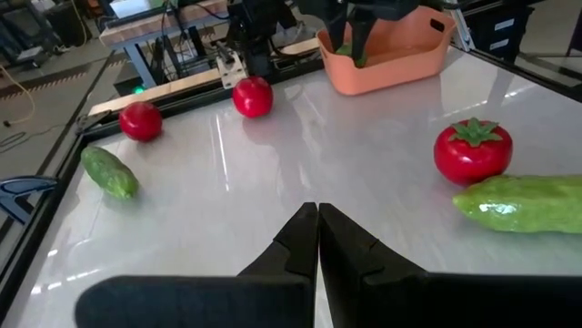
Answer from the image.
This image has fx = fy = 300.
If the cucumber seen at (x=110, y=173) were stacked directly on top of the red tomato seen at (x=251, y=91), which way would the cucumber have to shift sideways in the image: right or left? Right.
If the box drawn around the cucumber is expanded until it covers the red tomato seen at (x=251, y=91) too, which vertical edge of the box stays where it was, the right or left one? Left.
